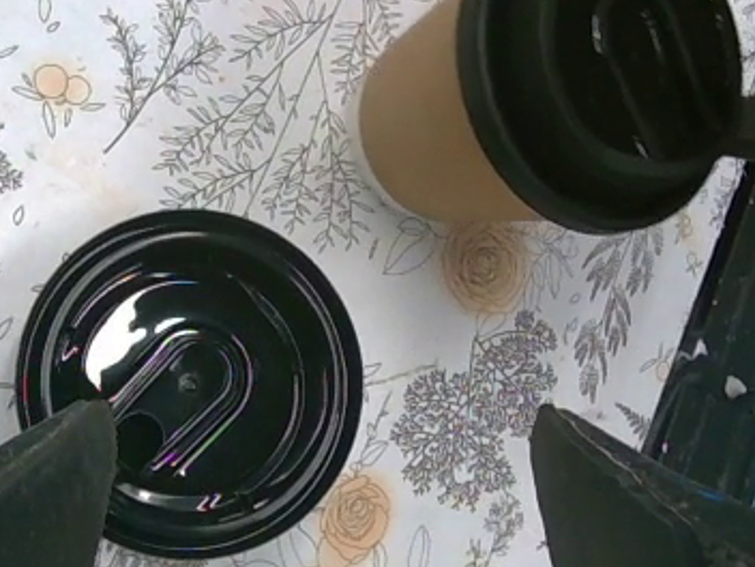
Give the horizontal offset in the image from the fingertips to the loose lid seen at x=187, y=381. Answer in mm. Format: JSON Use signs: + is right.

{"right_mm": -38}

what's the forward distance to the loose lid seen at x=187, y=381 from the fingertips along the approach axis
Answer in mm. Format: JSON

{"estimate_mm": 53}

